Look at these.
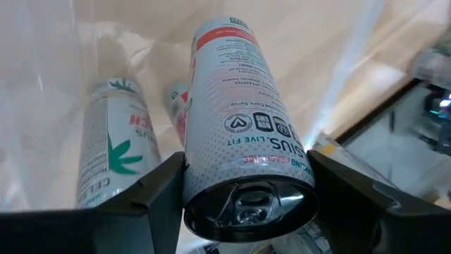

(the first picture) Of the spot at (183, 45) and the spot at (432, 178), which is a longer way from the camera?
That would be the spot at (432, 178).

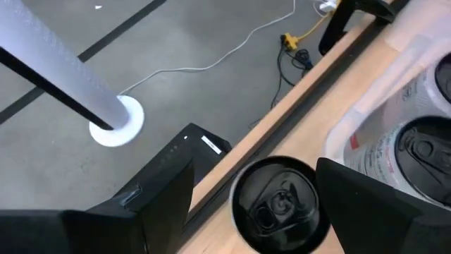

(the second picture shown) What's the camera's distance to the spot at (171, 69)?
It's about 130.7 cm away.

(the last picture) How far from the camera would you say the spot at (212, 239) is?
Close to 25.7 cm.

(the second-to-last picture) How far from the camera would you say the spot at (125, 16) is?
Depth: 20.9 cm.

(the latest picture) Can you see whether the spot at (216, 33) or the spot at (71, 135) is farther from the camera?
The more distant is the spot at (216, 33).

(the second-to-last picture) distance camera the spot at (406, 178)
The depth is 323.5 cm.

